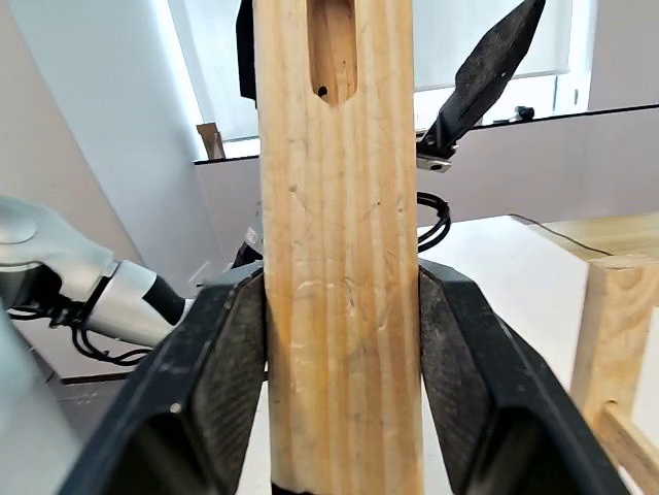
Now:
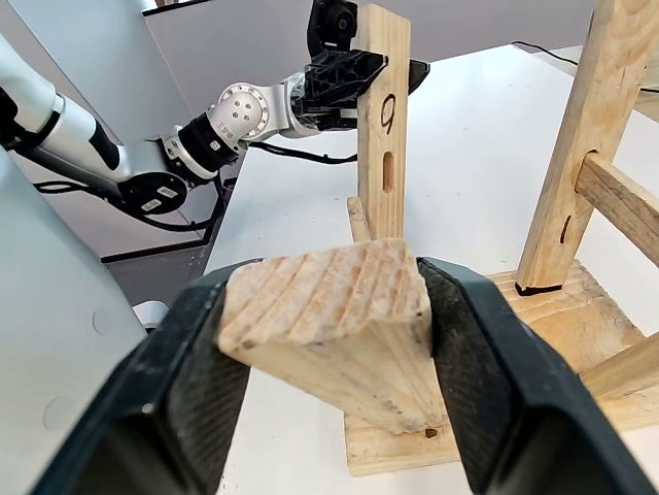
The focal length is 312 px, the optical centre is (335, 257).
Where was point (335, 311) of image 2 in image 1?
moved
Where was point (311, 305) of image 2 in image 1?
moved
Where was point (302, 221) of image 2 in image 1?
hidden
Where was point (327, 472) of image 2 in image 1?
out of view
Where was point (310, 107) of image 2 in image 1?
hidden
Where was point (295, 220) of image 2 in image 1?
hidden
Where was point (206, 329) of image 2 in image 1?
on the gripper
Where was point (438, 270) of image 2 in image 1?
on the gripper
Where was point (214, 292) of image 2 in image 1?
on the gripper
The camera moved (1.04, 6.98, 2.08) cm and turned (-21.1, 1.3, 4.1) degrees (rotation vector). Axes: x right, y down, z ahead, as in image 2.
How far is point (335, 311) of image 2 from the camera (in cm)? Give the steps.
Same point in image 1: it moved, so can't triangulate
Depth by eye ≈ 7.1 cm
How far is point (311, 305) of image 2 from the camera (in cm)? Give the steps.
Same point in image 1: it moved, so can't triangulate
Depth by eye ≈ 7.2 cm
